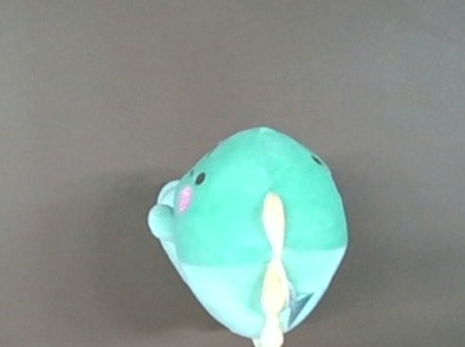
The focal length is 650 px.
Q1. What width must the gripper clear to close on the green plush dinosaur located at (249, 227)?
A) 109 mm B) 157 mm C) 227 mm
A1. A)

